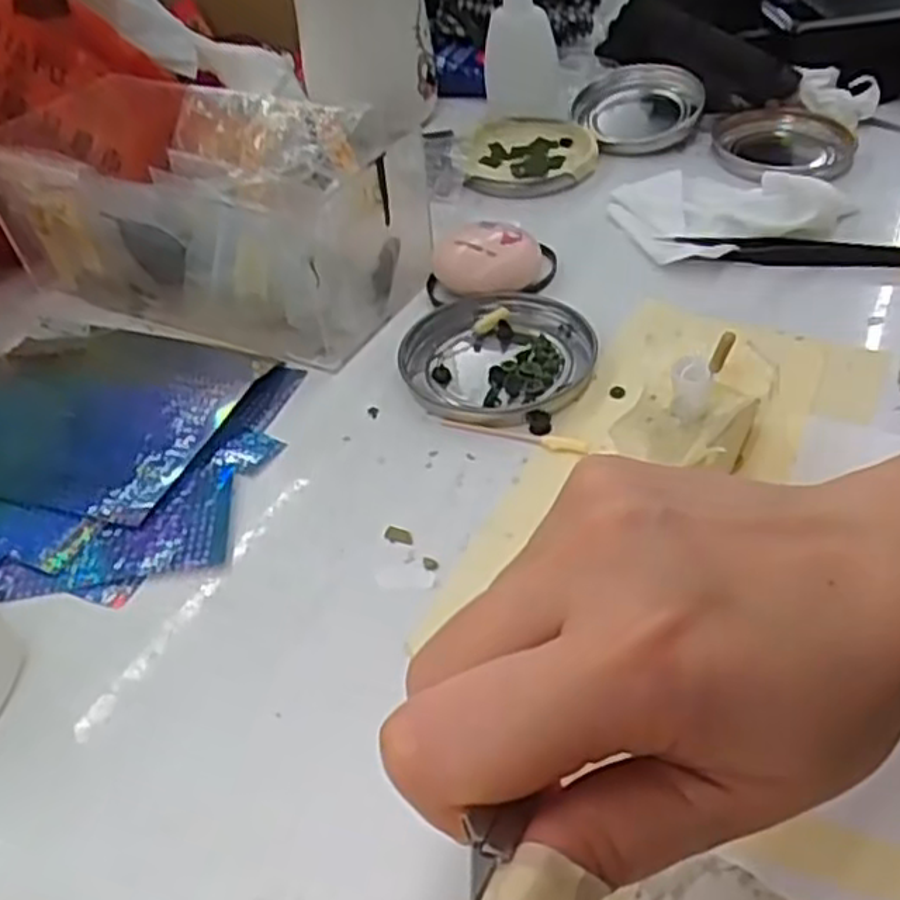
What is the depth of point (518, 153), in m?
0.50
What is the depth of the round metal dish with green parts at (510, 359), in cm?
36.8
